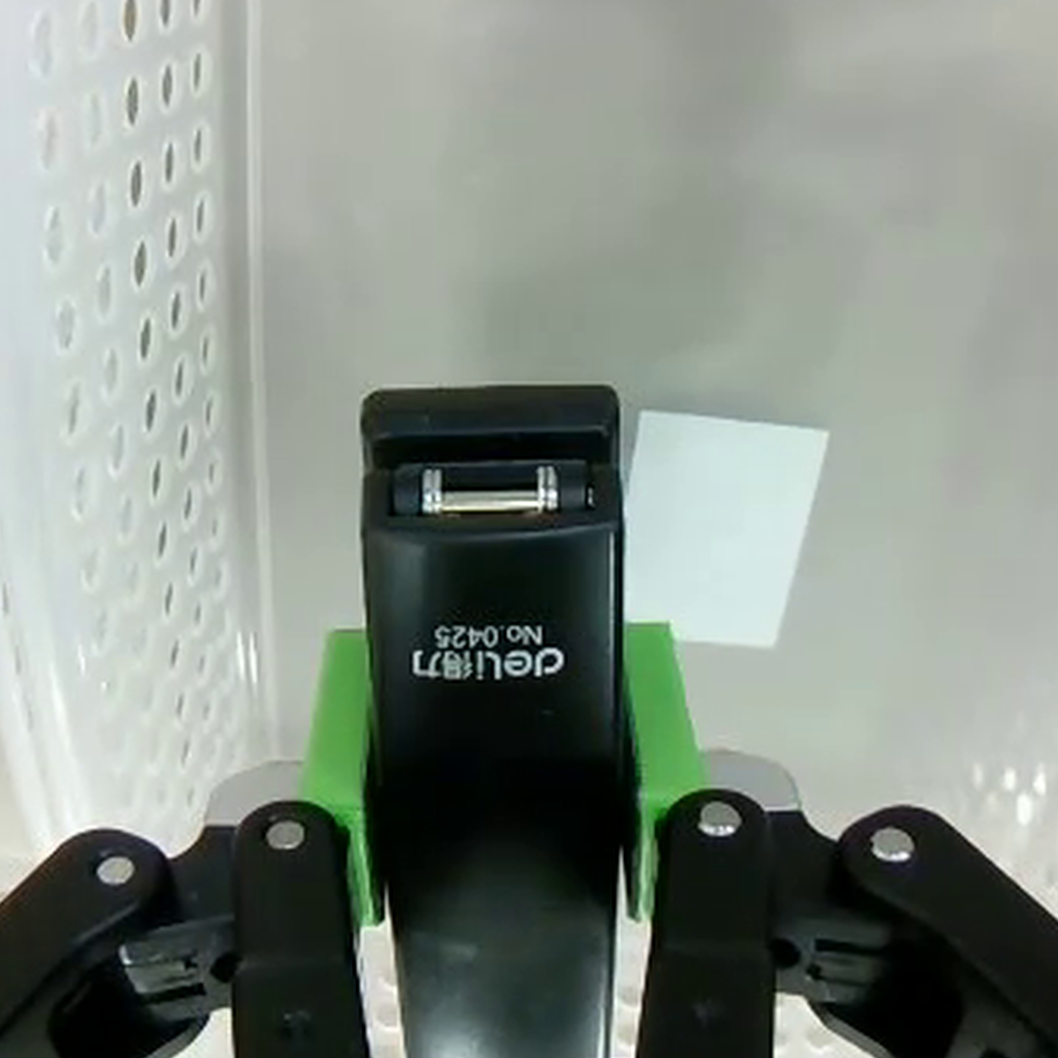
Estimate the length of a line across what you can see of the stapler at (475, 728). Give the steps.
Physical size ≈ 2.7 cm
Edges: (372, 731), (628, 725)
Size in the image = √((628 − 372)² + (731 − 725)²) = 256 px
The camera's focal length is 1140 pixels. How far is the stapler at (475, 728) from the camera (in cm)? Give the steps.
Depth = focal length × physical size / size in the image = 1140 × 2.7 / 256 = 12.0 cm
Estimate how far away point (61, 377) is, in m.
0.139
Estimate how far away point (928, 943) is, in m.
0.085
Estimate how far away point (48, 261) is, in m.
0.132
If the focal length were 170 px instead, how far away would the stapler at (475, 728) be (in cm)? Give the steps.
Depth = focal length × physical size / size in the image = 170 × 2.7 / 256 = 1.8 cm
